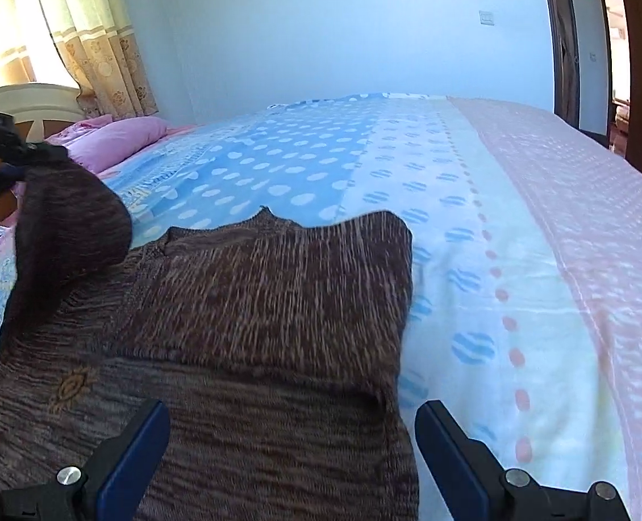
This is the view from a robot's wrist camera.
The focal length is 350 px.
Q1. Check which of the spot at (286, 137) and the spot at (481, 83) is farther from the camera.
A1. The spot at (481, 83)

Q2. So how far is the spot at (286, 137) from the spot at (452, 151), in m?
A2. Approximately 0.383m

Q3. The spot at (172, 213) from the spot at (55, 105), distance, in m?
A3. Approximately 1.310m

Q4. Estimate how far from the lens the spot at (172, 213) is. (Unit: m)
A4. Approximately 0.492m

Q5. What's the camera's distance to the spot at (248, 333), in m?
A5. Approximately 0.233m

